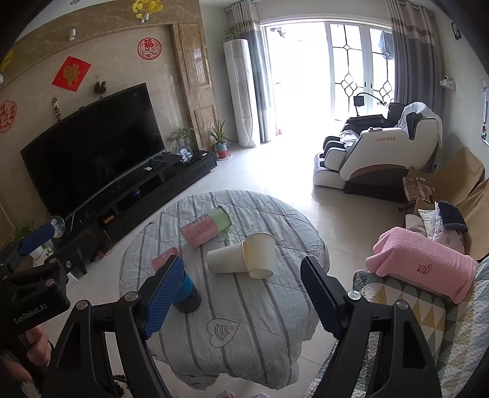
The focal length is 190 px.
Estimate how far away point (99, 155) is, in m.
1.34
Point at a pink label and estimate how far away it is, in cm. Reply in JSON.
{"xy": [201, 230], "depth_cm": 46.9}
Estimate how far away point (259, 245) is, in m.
0.39
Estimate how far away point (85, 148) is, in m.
1.20
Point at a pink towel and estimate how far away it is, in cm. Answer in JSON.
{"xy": [396, 252], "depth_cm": 52.8}
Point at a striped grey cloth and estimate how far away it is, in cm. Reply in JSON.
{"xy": [267, 318], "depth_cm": 32.3}
